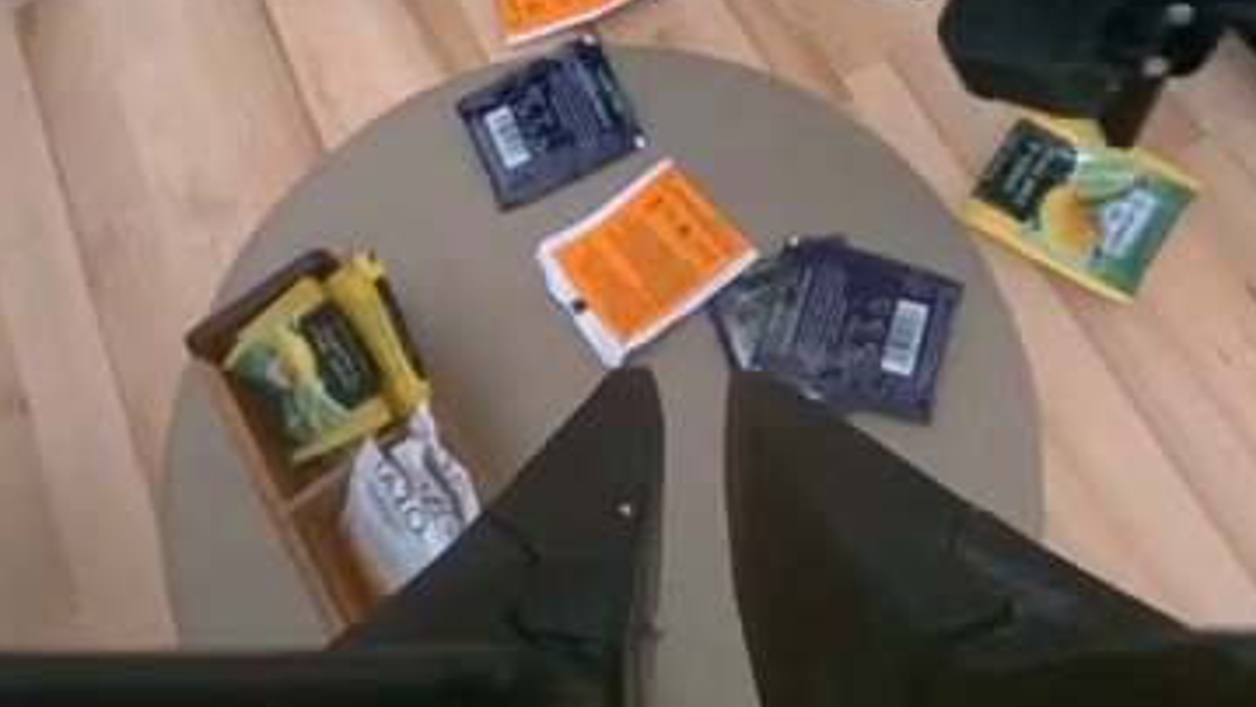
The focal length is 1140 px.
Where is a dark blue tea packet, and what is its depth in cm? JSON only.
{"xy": [551, 124], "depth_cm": 53.5}
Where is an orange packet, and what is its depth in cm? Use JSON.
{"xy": [652, 253], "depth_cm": 50.1}
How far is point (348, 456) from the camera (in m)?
0.453
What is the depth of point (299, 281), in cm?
45.6
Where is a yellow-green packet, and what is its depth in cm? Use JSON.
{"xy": [1079, 201], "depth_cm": 47.3}
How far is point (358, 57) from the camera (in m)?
0.580
